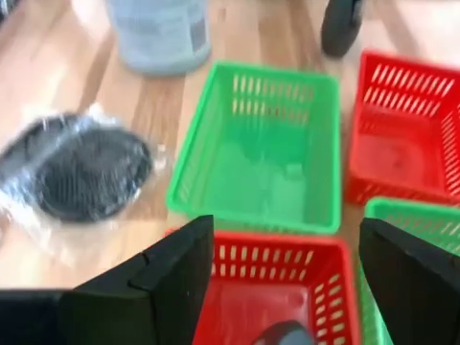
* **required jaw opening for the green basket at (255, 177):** 4.5 inches
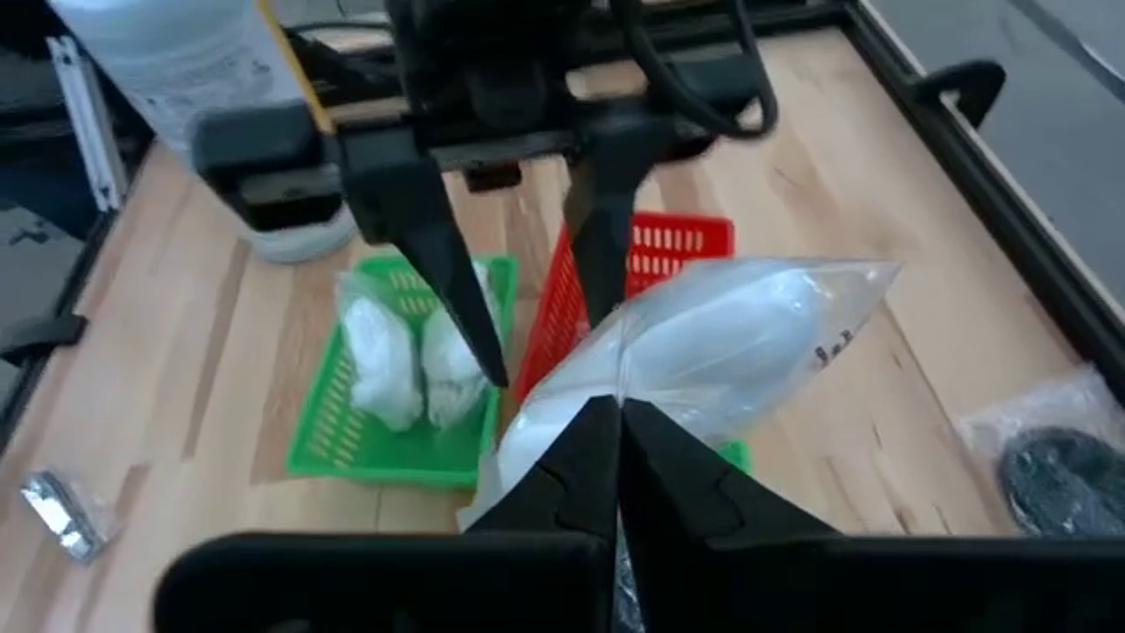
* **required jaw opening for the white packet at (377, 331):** 1.5 inches
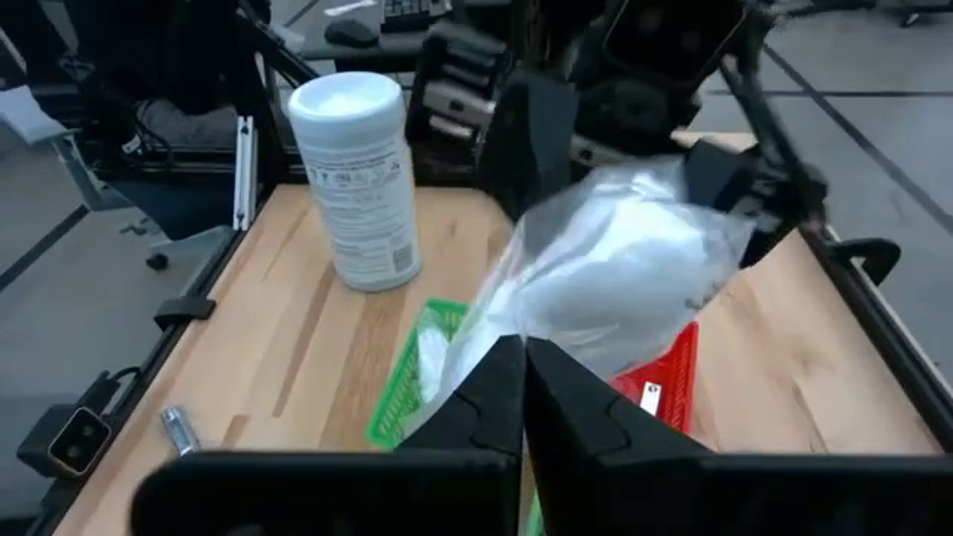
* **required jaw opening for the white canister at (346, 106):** 3.8 inches
